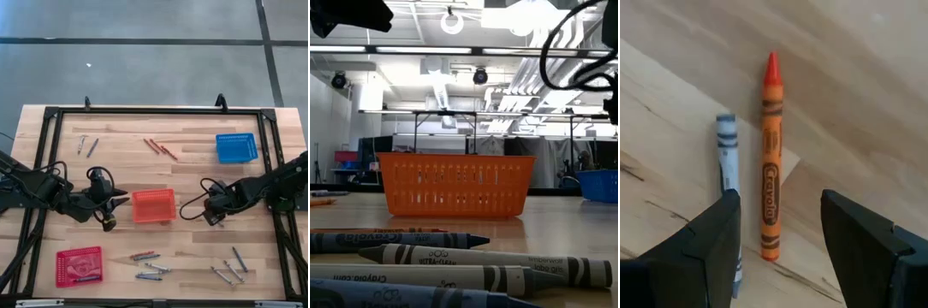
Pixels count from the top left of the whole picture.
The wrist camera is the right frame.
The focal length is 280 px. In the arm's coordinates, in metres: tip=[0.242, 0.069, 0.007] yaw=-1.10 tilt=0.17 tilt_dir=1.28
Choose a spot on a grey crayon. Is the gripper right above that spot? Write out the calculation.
Grey crayon: pixel (728, 159)
Where the gripper would land: (786, 185)
Offset right in the image ≈ -0.026 m
Offset up in the image ≈ 0.013 m
Image right, in the arm's axes = (cos(yaw), sin(yaw)) = (cos(-1.10), sin(-1.10)) = (0.454, -0.891)
Image up, in the arm's axes = (-sin(yaw), cos(yaw)) = (0.891, 0.454)
Move = offset right × image right + offset up × image up = -0.026 × (0.454, -0.891) + 0.013 × (0.891, 0.454) = (0.000, 0.029) m
New position = tip + move = (0.242, 0.069) + (0.000, 0.029) = (0.242, 0.098) m
Distance to move = √(0.000² + 0.029²) = 0.029 m
Lined up (within 0.02 m)? 0.029 ≥ 0.02, so no
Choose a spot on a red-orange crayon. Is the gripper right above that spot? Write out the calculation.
Red-orange crayon: pixel (771, 159)
Where the gripper would land: (786, 185)
Offset right in the image ≈ -0.007 m
Offset up in the image ≈ 0.013 m
Image right, in the arm's axes = (cos(yaw), sin(yaw)) = (cos(-1.10), sin(-1.10)) = (0.454, -0.891)
Image up, in the arm's axes = (-sin(yaw), cos(yaw)) = (0.891, 0.454)
Move = offset right × image right + offset up × image up = -0.007 × (0.454, -0.891) + 0.013 × (0.891, 0.454) = (0.008, 0.012) m
New position = tip + move = (0.242, 0.069) + (0.008, 0.012) = (0.250, 0.081) m
Distance to move = √(0.008² + 0.012²) = 0.014 m
Lined up (within 0.02 m)? 0.014 < 0.02, so yes
